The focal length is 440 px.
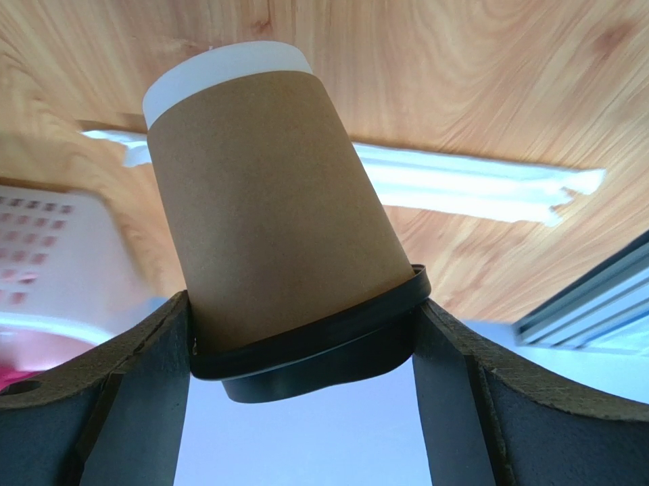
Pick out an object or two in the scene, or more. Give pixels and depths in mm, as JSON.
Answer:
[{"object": "takeout coffee", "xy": [272, 212], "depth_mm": 120}]

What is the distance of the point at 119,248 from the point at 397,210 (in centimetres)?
20.0

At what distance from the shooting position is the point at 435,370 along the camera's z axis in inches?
4.31

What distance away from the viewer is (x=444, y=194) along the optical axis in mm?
274

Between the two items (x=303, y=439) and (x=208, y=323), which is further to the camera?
(x=303, y=439)

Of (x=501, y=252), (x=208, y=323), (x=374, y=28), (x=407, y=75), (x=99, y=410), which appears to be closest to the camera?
(x=99, y=410)

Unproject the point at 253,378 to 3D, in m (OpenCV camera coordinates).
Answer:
(-0.020, 0.037, 0.119)

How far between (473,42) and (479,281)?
0.837ft

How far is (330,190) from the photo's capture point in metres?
0.13

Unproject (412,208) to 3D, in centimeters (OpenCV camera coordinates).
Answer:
(5.9, -2.3, 29.7)

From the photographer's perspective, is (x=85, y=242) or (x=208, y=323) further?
(x=85, y=242)

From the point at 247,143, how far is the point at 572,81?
0.16 metres

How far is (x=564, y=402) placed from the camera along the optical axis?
0.06 metres

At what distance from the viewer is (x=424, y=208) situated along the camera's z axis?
0.963 feet

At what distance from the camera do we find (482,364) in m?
0.09

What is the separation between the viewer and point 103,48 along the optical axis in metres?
0.19

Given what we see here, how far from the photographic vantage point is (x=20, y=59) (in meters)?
0.20

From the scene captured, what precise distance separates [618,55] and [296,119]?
148 mm
